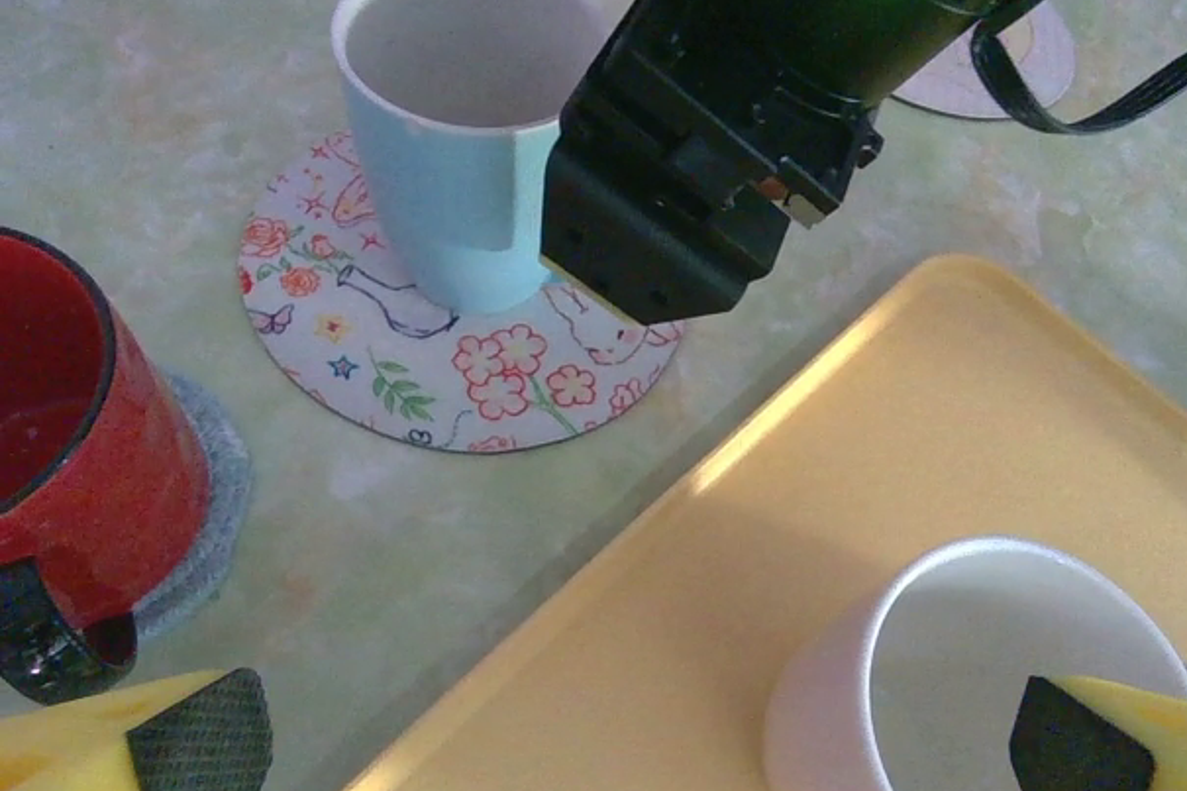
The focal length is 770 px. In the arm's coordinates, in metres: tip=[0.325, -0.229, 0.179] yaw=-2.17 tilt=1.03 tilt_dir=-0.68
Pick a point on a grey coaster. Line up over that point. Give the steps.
Grey coaster: at (224, 493)
Spot straight below the gripper: (560, 778)
Error right in the picture: about -0.118 m
Error up in the picture: about 0.082 m
Picture right, in the arm's axes = (cos(yaw), sin(yaw)) = (cos(-2.17), sin(-2.17)) = (-0.564, -0.826)
Picture up, in the arm's axes = (-sin(yaw), cos(yaw)) = (0.826, -0.564)
Move = error right * picture right + error up * picture up = -0.118 * (-0.564, -0.826) + 0.082 * (0.826, -0.564) = (0.134, 0.051) m
Goal = tip + move = (0.325, -0.229) + (0.134, 0.051) = (0.459, -0.178) m
Distance to move = sqrt(0.134^2 + 0.051^2) = 0.143 m
Already lined up (within 0.02 m)? 0.143 >= 0.02, so no
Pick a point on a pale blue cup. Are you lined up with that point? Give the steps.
Pale blue cup: at (462, 130)
Spot straight below the gripper: (560, 778)
Error right in the picture: about -0.043 m
Error up in the picture: about 0.152 m
Picture right, in the arm's axes = (cos(yaw), sin(yaw)) = (cos(-2.17), sin(-2.17)) = (-0.564, -0.826)
Picture up, in the arm's axes = (-sin(yaw), cos(yaw)) = (0.826, -0.564)
Move = error right * picture right + error up * picture up = -0.043 * (-0.564, -0.826) + 0.152 * (0.826, -0.564) = (0.150, -0.050) m
Goal = tip + move = (0.325, -0.229) + (0.150, -0.050) = (0.475, -0.279) m
Distance to move = sqrt(0.150^2 + (-0.050)^2) = 0.158 m
Lined up (within 0.02 m)? 0.158 >= 0.02, so no
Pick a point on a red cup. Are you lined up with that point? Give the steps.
Red cup: at (79, 446)
Spot straight below the gripper: (560, 778)
Error right in the picture: about -0.115 m
Error up in the picture: about 0.055 m
Picture right, in the arm's axes = (cos(yaw), sin(yaw)) = (cos(-2.17), sin(-2.17)) = (-0.564, -0.826)
Picture up, in the arm's axes = (-sin(yaw), cos(yaw)) = (0.826, -0.564)
Move = error right * picture right + error up * picture up = -0.115 * (-0.564, -0.826) + 0.055 * (0.826, -0.564) = (0.110, 0.064) m
Goal = tip + move = (0.325, -0.229) + (0.110, 0.064) = (0.435, -0.165) m
Distance to move = sqrt(0.110^2 + 0.064^2) = 0.127 m
Lined up (within 0.02 m)? 0.127 >= 0.02, so no
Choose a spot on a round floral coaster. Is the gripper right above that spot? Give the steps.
Round floral coaster: at (473, 373)
Spot straight below the gripper: (560, 778)
Error right in the picture: about -0.042 m
Error up in the picture: about 0.140 m
Picture right, in the arm's axes = (cos(yaw), sin(yaw)) = (cos(-2.17), sin(-2.17)) = (-0.564, -0.826)
Picture up, in the arm's axes = (-sin(yaw), cos(yaw)) = (0.826, -0.564)
Move = error right * picture right + error up * picture up = -0.042 * (-0.564, -0.826) + 0.140 * (0.826, -0.564) = (0.139, -0.044) m
Goal = tip + move = (0.325, -0.229) + (0.139, -0.044) = (0.464, -0.273) m
Distance to move = sqrt(0.139^2 + (-0.044)^2) = 0.146 m
Lined up (within 0.02 m)? 0.146 >= 0.02, so no
